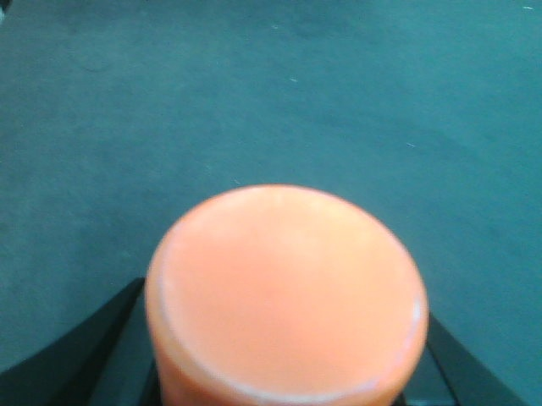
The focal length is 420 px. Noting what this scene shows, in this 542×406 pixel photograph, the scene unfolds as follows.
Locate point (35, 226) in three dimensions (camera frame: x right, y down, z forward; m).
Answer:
(-0.209, 0.038, 0.389)

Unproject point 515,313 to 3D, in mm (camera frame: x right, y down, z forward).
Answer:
(217, 110, 362)

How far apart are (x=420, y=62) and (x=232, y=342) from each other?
60.0cm

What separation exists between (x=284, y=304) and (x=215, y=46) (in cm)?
57.2

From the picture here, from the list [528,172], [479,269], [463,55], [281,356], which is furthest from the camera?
[463,55]

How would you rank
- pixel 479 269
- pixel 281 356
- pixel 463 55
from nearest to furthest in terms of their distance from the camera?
pixel 281 356
pixel 479 269
pixel 463 55

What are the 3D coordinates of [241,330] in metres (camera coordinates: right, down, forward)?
(-0.003, 0.024, 0.069)

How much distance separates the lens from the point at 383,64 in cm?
58.5

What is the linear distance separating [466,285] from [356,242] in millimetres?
335

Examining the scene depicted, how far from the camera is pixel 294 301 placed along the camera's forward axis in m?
0.074

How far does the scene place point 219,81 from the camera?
538mm

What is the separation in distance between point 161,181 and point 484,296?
12.55 inches

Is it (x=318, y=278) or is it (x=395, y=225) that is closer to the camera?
(x=318, y=278)

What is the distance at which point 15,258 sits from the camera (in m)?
0.369

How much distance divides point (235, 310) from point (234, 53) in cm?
54.9

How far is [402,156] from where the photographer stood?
0.460 meters

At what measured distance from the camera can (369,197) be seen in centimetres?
42.9

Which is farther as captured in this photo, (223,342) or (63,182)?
(63,182)

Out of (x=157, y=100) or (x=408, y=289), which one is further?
(x=157, y=100)

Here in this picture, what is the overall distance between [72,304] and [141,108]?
24.8cm

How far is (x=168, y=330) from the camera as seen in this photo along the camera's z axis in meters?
0.068

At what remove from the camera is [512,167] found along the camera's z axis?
1.545 feet

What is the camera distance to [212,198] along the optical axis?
94 millimetres
